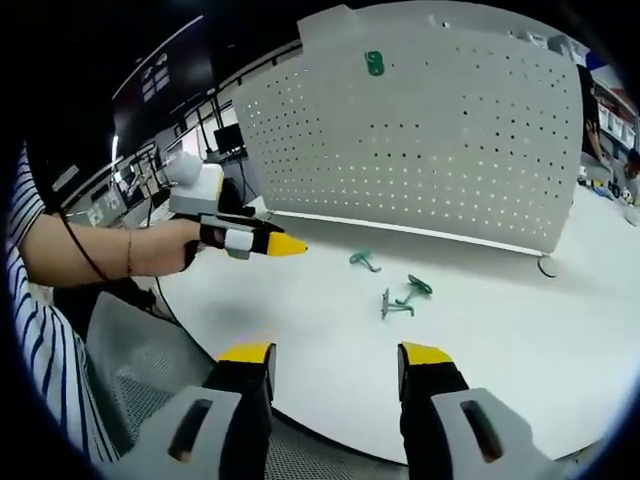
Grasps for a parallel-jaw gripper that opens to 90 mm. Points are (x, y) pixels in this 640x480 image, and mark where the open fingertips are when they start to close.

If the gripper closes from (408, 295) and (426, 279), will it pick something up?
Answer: Yes

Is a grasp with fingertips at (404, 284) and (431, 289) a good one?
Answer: No

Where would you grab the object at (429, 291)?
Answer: [[409, 293], [426, 282]]

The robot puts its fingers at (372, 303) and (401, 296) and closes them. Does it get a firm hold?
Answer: Yes

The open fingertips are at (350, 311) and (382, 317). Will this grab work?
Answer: No

